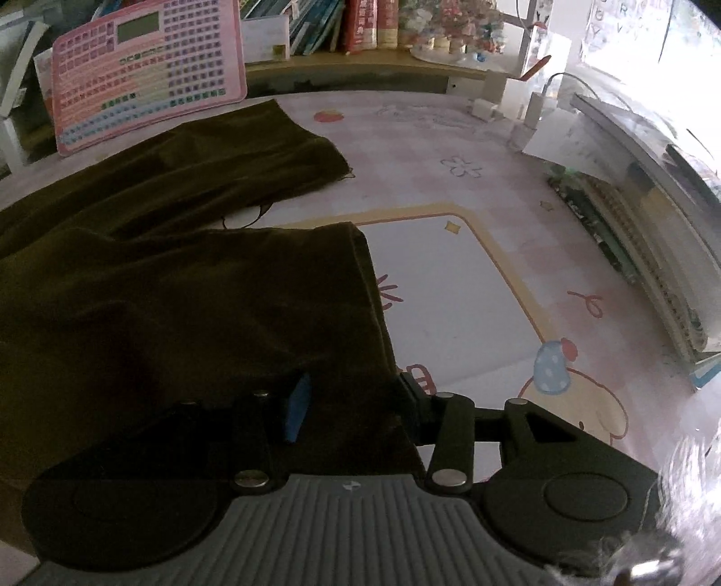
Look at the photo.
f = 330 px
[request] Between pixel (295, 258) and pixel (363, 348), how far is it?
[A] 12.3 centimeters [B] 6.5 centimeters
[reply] B
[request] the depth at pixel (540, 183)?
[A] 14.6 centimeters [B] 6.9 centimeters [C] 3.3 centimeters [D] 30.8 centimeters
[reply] D
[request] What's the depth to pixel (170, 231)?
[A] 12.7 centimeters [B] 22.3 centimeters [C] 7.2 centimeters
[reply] B
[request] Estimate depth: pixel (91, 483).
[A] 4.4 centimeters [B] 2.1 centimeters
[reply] A
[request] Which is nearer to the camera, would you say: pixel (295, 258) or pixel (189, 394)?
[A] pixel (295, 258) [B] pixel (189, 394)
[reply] B
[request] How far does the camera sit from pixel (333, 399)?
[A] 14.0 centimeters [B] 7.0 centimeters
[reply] A
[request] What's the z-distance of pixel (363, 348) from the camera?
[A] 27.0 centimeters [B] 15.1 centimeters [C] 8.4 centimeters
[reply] B
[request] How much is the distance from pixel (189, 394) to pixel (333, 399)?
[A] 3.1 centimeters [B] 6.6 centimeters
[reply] B
